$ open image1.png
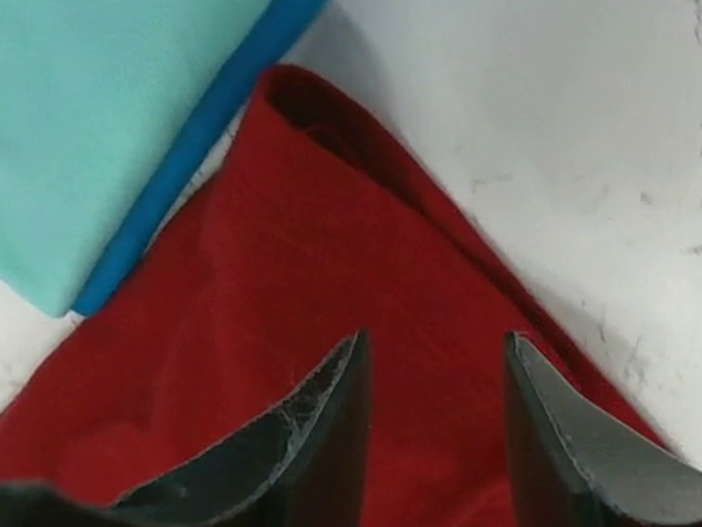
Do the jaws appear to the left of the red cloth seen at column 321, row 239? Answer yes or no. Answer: No
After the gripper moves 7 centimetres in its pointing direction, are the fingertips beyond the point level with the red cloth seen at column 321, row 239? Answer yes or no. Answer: Yes
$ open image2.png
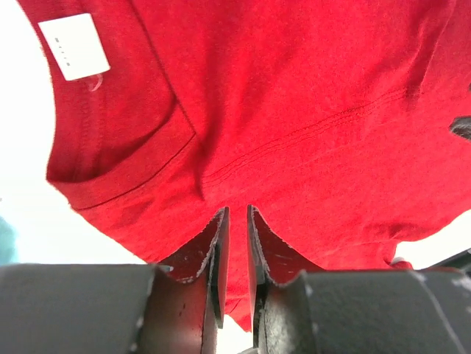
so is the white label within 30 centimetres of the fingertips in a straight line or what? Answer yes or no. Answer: Yes
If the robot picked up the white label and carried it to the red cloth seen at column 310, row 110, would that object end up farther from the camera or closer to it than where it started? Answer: Farther
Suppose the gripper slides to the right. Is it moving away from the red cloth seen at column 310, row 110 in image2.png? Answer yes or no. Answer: No
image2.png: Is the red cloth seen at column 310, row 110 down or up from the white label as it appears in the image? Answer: Down
